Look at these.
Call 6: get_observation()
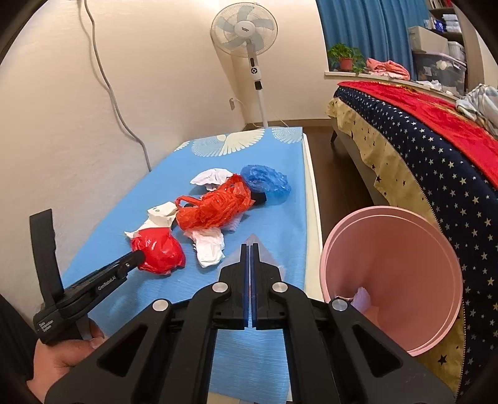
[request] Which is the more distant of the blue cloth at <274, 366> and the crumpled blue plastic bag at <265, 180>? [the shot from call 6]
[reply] Of the blue cloth at <274, 366> and the crumpled blue plastic bag at <265, 180>, the one farther from the camera is the crumpled blue plastic bag.
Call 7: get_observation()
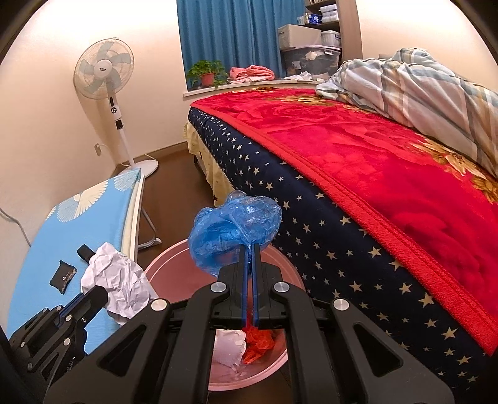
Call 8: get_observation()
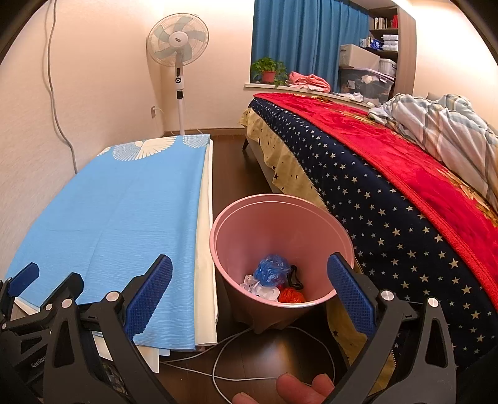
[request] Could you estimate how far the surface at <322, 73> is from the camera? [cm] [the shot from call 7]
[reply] From the look of it, the surface at <322, 73> is 170.6 centimeters from the camera.
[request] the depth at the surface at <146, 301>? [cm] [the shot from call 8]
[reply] Relative to the camera, the surface at <146, 301> sits at a depth of 7.2 centimeters.
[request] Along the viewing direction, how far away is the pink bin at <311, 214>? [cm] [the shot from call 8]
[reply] The pink bin at <311, 214> sits 39.4 centimeters from the camera.
